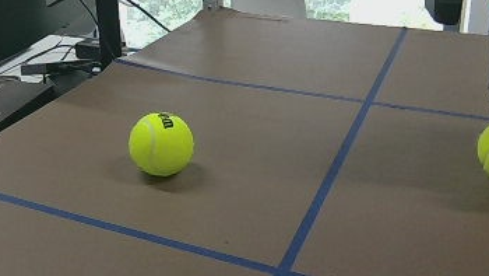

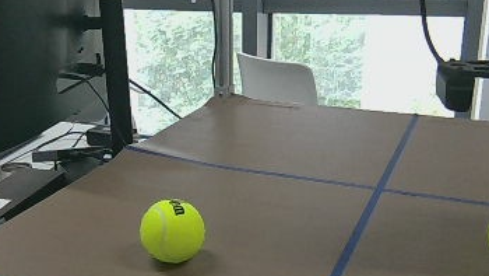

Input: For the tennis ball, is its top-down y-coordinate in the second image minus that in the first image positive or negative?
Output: positive
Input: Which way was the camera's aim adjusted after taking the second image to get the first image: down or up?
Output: down
